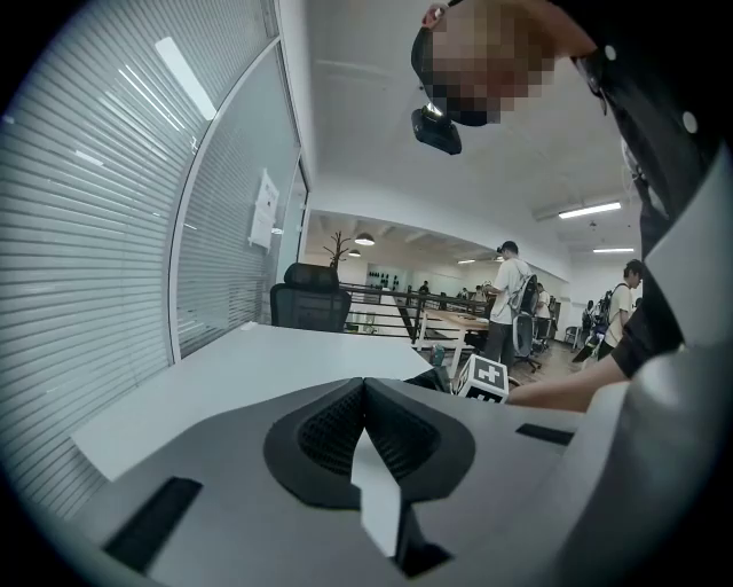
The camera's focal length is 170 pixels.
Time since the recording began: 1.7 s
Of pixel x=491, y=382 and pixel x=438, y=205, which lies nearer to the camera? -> Looks like pixel x=491, y=382.
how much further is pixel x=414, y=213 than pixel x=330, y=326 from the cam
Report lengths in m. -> Pixel x=414, y=213 is 1.54 m farther back.
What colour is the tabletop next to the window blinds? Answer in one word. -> White
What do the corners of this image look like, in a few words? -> Dark, with a rounded fisheye border
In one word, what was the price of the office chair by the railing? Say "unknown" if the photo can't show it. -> Unknown
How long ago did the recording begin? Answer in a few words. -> 1.7 s ago
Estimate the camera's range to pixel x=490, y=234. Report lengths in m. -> About 2.82 m.
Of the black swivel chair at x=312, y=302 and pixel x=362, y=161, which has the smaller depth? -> The closer one is the black swivel chair at x=312, y=302.
